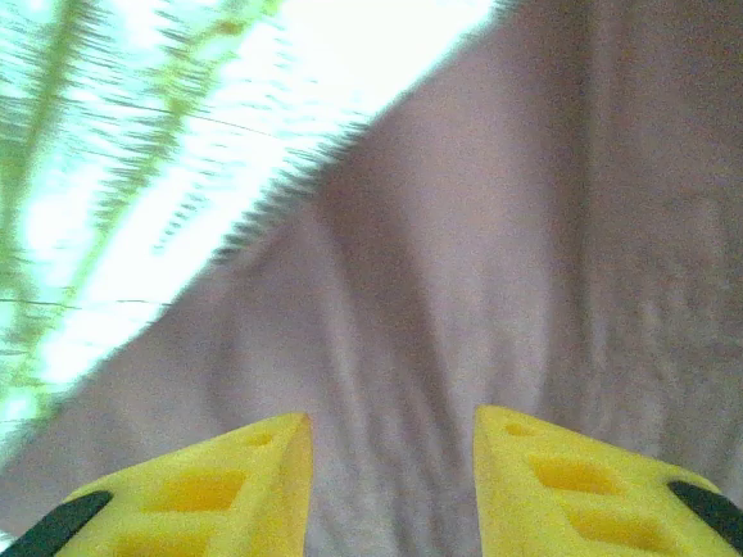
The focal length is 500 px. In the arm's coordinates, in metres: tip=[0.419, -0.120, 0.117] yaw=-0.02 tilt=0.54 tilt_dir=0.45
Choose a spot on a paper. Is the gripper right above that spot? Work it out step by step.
Paper: at (336, 63)
Spot straight below the gripper: (255, 293)
Offset right in the image ≈ 0.033 m
Offset up in the image ≈ 0.081 m
Image right, in the arm's axes = (cos(yaw), sin(yaw)) = (cos(-0.02), sin(-0.02)) = (1.000, -0.020)
Image up, in the arm's axes = (-sin(yaw), cos(yaw)) = (0.020, 1.000)
Move = offset right × image right + offset up × image up = 0.033 × (1.000, -0.020) + 0.081 × (0.020, 1.000) = (0.035, 0.080) m
Target = tip + move = (0.419, -0.120) + (0.035, 0.080) = (0.454, -0.040) m
Length of the move = √(0.035² + 0.080²) = 0.087 m
Lined up (within 0.02 m)? 0.087 ≥ 0.02, so no
